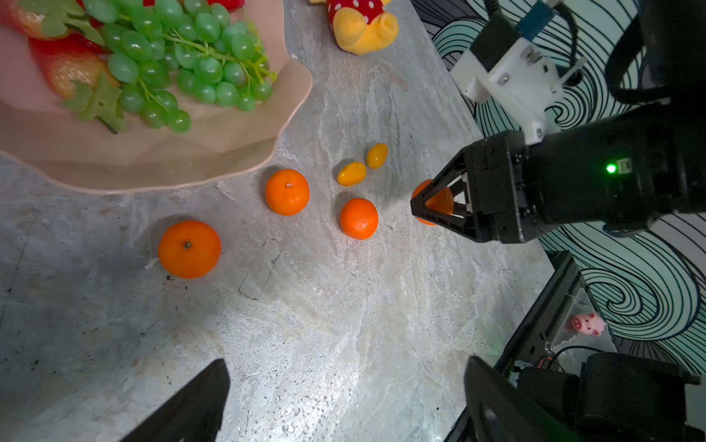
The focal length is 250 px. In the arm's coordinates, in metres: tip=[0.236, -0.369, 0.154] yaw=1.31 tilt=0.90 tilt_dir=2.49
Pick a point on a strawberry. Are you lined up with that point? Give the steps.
Strawberry: at (67, 62)
Spot straight below the gripper: (274, 344)
Error right in the picture ≈ -0.166 m
Error up in the picture ≈ 0.178 m
Picture right, in the arm's axes = (cos(yaw), sin(yaw)) = (cos(1.31), sin(1.31)) = (0.258, 0.966)
Picture up, in the arm's axes = (-sin(yaw), cos(yaw)) = (-0.966, 0.258)
Move = error right × picture right + error up × picture up = -0.166 × (0.258, 0.966) + 0.178 × (-0.966, 0.258) = (-0.215, -0.114) m
Goal = tip + move = (0.236, -0.369) + (-0.215, -0.114) = (0.021, -0.483) m
Distance to move = √((-0.215)² + (-0.114)²) = 0.243 m
Lined up (within 0.02 m)? 0.243 ≥ 0.02, so no
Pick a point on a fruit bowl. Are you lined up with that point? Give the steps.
Fruit bowl: at (84, 158)
Spot straight below the gripper: (274, 344)
Error right in the picture ≈ -0.141 m
Error up in the picture ≈ 0.113 m
Picture right, in the arm's axes = (cos(yaw), sin(yaw)) = (cos(1.31), sin(1.31)) = (0.258, 0.966)
Picture up, in the arm's axes = (-sin(yaw), cos(yaw)) = (-0.966, 0.258)
Move = error right × picture right + error up × picture up = -0.141 × (0.258, 0.966) + 0.113 × (-0.966, 0.258) = (-0.146, -0.107) m
Goal = tip + move = (0.236, -0.369) + (-0.146, -0.107) = (0.090, -0.476) m
Distance to move = √((-0.146)² + (-0.107)²) = 0.181 m
Lined up (within 0.02 m)? 0.181 ≥ 0.02, so no
